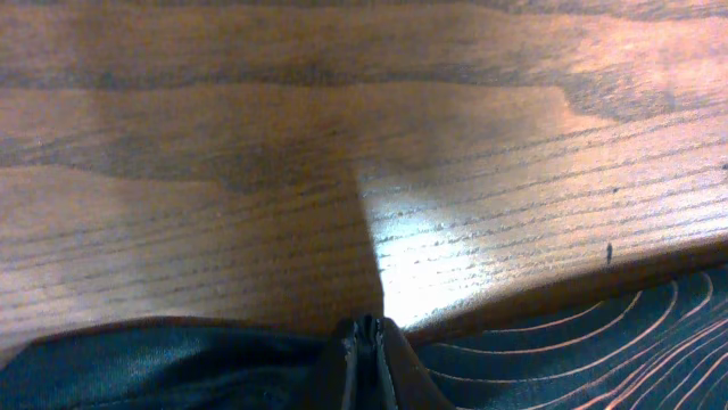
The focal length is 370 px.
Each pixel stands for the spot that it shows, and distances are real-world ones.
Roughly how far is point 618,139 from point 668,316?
0.055m

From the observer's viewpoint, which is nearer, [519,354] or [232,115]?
[232,115]

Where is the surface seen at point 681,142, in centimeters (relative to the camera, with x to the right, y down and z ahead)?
(8.1, -1.6, 9.4)

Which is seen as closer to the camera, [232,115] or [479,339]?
[232,115]

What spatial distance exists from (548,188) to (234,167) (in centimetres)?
7.6

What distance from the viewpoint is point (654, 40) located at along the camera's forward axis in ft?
0.275

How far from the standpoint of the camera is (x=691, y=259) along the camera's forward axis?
10.8cm

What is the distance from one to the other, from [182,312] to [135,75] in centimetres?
5.5

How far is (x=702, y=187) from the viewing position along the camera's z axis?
100 millimetres

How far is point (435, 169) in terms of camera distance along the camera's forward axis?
8.7 cm

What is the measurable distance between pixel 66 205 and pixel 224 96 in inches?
1.65

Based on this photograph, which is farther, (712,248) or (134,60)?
(712,248)

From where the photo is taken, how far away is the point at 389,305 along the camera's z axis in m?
0.098

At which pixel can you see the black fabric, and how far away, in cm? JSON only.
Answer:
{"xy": [637, 341], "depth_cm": 10.5}

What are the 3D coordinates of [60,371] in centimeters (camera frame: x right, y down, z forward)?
(-7.3, 4.0, 8.7)

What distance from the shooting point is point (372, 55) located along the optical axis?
7.7cm

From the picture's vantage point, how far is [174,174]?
0.079 m

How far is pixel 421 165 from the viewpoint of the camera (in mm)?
86
